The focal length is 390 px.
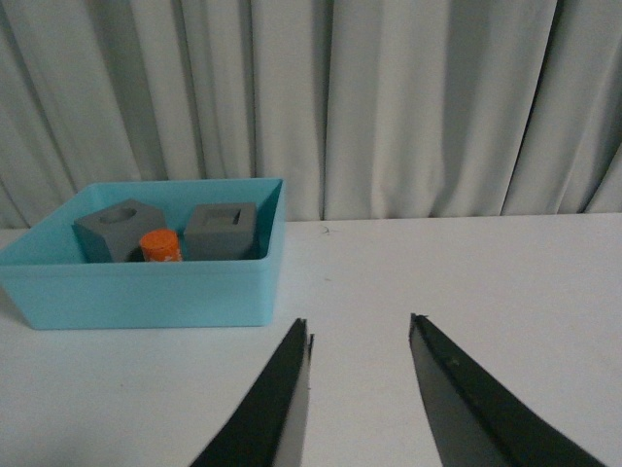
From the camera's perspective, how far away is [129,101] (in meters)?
0.598

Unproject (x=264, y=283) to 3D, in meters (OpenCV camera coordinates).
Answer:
(-0.052, 0.051, 0.434)

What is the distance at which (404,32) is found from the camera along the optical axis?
0.536 metres

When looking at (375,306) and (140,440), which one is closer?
(140,440)

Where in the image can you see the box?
[147,293]

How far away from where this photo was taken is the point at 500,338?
1.485 ft

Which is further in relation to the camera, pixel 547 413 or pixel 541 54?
pixel 541 54

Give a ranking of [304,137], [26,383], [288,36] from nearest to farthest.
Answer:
[26,383]
[288,36]
[304,137]

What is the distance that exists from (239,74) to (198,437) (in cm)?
46.9

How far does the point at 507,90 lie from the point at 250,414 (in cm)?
64.9

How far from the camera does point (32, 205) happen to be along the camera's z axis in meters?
0.687

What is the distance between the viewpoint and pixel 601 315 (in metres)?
0.480

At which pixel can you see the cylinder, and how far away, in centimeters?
[160, 246], 48.3 centimeters

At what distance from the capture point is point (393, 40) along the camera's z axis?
1.747 ft

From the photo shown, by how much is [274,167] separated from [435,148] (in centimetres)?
27.1

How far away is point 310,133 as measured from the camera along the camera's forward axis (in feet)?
2.036

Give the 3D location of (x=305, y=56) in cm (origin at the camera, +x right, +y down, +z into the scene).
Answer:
(-0.9, -26.2, 55.7)

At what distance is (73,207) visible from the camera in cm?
56.1

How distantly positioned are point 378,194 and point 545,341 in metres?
0.340
